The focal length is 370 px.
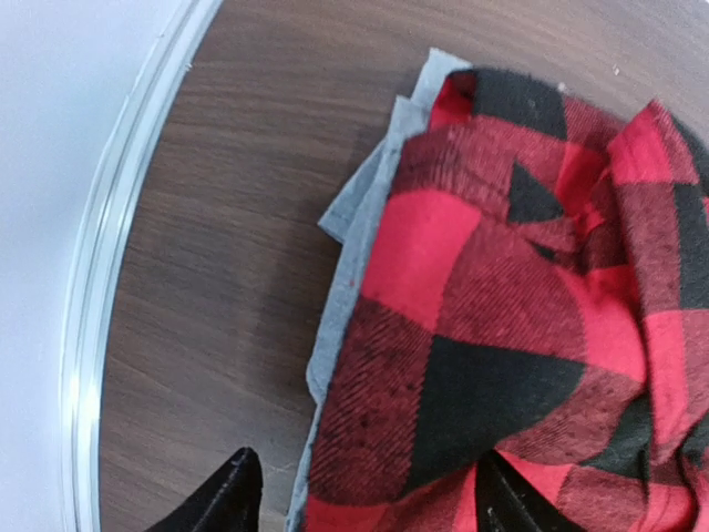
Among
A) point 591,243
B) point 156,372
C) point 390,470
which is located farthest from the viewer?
point 156,372

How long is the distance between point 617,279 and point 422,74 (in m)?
0.125

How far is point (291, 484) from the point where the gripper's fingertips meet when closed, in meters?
0.078

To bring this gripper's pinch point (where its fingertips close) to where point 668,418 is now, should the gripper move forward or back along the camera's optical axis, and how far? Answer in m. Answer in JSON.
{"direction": "back", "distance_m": 0.017}

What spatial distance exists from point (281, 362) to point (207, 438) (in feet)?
0.170

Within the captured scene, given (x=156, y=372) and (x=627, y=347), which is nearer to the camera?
(x=627, y=347)

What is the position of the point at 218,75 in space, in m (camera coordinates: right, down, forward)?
(-0.071, -0.099, 0.156)

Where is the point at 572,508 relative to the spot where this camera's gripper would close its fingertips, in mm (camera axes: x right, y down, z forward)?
(68, 24, 1)

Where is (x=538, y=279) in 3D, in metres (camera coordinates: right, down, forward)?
(0.044, 0.001, 0.088)

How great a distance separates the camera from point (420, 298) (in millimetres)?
84

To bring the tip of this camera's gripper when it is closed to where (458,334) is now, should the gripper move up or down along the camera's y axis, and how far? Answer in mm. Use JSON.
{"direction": "up", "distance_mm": 40}

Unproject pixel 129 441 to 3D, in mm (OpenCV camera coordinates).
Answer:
(-115, 81, 146)

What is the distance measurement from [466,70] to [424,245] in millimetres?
71

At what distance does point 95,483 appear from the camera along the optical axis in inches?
5.61

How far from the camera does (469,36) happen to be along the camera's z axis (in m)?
0.164

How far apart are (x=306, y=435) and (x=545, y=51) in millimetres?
233

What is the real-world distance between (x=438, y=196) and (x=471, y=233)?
12 mm

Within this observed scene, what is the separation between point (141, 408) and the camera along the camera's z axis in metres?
0.147

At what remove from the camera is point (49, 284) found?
13.6 cm

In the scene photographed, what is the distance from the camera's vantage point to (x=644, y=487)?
0.092m

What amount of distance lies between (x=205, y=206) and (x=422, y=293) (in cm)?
11.4

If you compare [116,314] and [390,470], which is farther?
[116,314]

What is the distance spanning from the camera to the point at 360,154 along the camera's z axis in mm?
158

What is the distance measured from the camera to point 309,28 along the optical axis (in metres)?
0.159

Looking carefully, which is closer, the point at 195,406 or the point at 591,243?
the point at 591,243

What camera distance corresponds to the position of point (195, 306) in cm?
15.1

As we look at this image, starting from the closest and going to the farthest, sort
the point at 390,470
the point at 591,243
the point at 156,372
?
the point at 390,470 < the point at 591,243 < the point at 156,372
